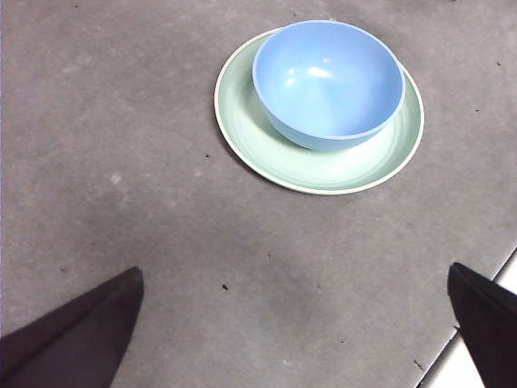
depth of the green plate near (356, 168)
[inches] Round it. Return JSON.
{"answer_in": 15}

Looking at this wrist-camera photo, should the end effector go up or down to be pointed right at the blue bowl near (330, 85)? Return JSON.
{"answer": "up"}

Please say if the green plate is on the left or right of the tool. Return JSON.
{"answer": "right"}

Tell me the along-axis distance from the gripper's tips to the blue bowl. [inches] Round it. Return JSON.
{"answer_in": 13}

